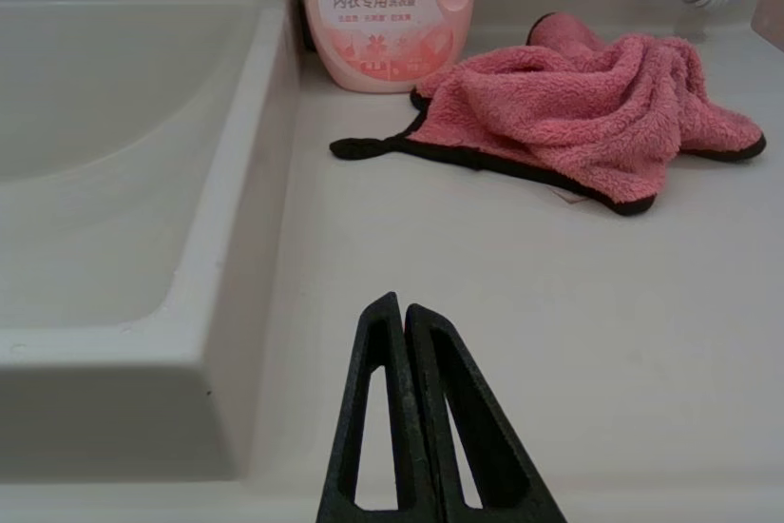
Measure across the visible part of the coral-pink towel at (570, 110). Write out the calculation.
Real size ≈ 19.8 cm
Endpoints: (423, 81), (764, 149)
Apparent size = √((764 - 423)² + (149 - 81)²) = 348 px
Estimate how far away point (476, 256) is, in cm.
28.2
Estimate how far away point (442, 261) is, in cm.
28.0
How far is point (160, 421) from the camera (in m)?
0.176
